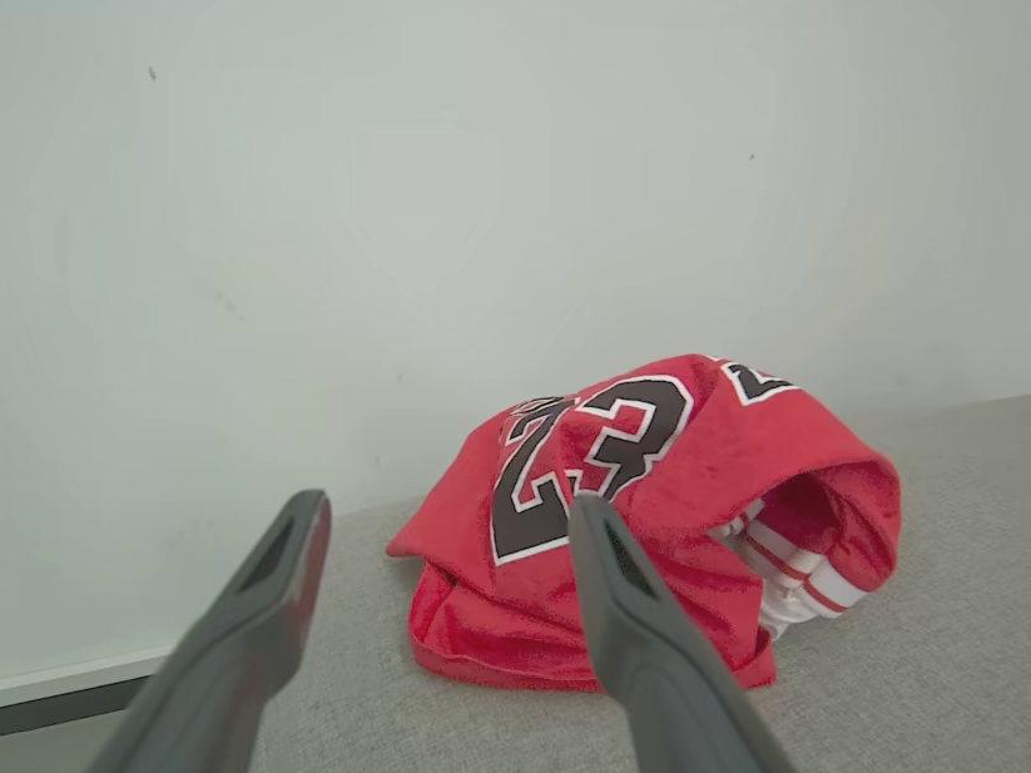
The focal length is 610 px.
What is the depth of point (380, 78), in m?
0.48
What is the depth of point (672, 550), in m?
0.21
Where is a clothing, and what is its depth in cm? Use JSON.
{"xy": [722, 459], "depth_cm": 19.9}
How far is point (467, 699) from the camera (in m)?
0.24
